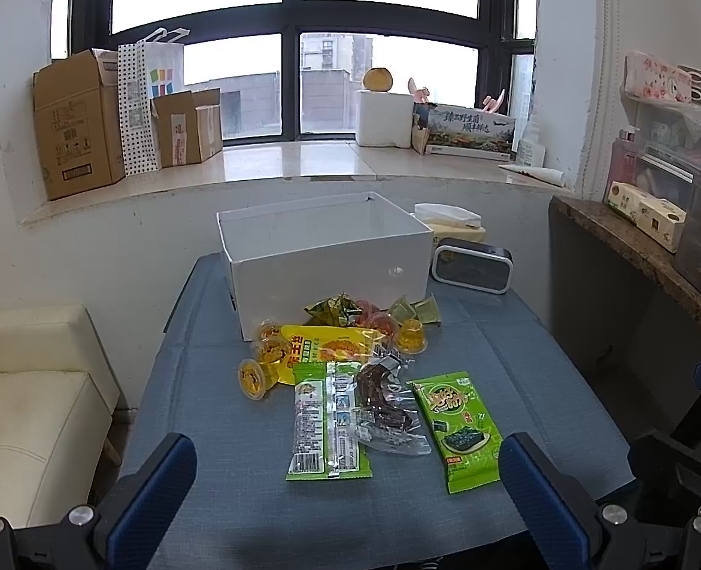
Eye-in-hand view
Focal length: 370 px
What's the z-distance of the open white box located at <324, 261> from the camera? A rough figure will do. Use a full sentence.
The estimated depth of the open white box located at <324, 261> from the camera is 462 millimeters.

What's the z-distance of the green-and-white packet located at <326, 430> from the camera? A rough figure will do. Use a full sentence.
The estimated depth of the green-and-white packet located at <326, 430> from the camera is 335 millimeters.

What's the z-distance of the small clock located at <471, 268> from the camera? A rough figure will do. Use a full sentence.
The estimated depth of the small clock located at <471, 268> from the camera is 593 millimeters.

What's the z-distance of the green seaweed pack located at <457, 430> from the camera? A rough figure will do. Use a full sentence.
The estimated depth of the green seaweed pack located at <457, 430> from the camera is 338 millimeters.

What's the z-distance of the yellow bag located at <328, 355> from the camera? A rough figure will do. Use a full sentence.
The estimated depth of the yellow bag located at <328, 355> from the camera is 422 millimeters.

What's the z-distance of the blue tablecloth located at <249, 488> from the camera? A rough figure will do. Use a full sentence.
The estimated depth of the blue tablecloth located at <249, 488> from the camera is 292 millimeters.

